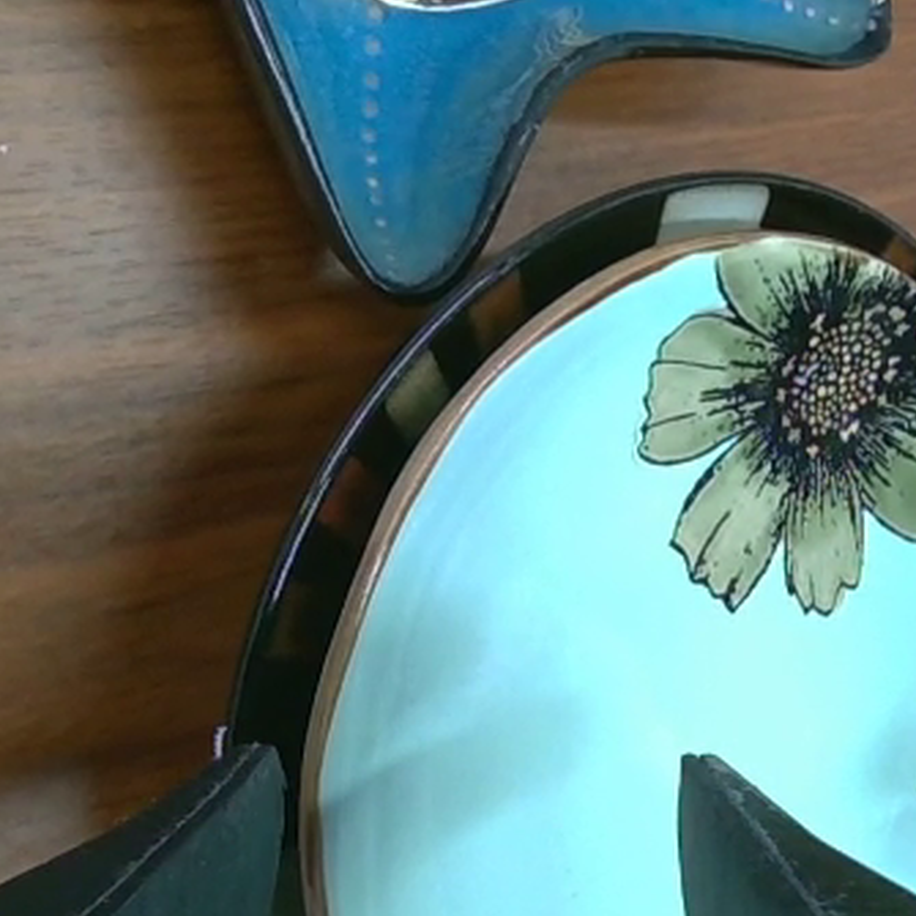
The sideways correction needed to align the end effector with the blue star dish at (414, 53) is 1.4cm to the left.
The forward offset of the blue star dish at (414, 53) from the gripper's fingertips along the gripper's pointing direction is 12.9cm.
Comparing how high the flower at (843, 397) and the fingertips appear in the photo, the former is higher.
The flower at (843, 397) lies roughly 11.6cm from the fingertips.
